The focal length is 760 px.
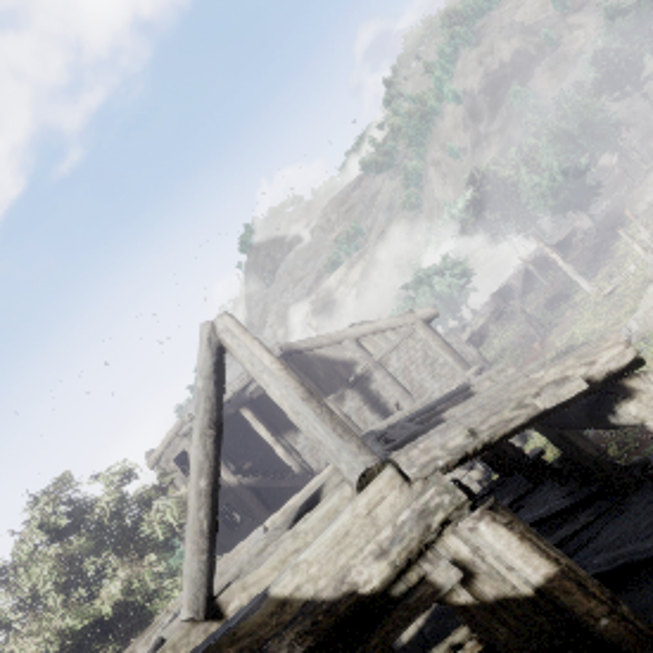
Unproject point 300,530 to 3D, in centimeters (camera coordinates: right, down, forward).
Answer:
(-39, 279, 1016)

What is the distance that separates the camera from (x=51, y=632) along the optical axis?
20.3 m

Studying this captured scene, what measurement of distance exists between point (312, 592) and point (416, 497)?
143 cm

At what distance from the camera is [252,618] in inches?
299

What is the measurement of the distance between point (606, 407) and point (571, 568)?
169cm

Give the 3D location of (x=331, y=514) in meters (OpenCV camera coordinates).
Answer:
(0.02, 2.55, 10.18)

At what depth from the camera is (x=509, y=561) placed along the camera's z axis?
7.61 m

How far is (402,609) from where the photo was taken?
7.50m

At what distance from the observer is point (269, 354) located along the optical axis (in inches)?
416

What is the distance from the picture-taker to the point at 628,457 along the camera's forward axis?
60.4ft

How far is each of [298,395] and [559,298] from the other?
5489 centimetres

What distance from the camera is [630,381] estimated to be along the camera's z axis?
8.18 m

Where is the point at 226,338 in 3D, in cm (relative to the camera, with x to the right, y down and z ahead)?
(-158, 21, 1159)

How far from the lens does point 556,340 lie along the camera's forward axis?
4705 centimetres

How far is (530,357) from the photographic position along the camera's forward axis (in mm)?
52541

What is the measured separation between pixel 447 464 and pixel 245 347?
4064mm

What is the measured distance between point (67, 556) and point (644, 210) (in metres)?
55.1

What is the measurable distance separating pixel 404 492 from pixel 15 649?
19545 mm
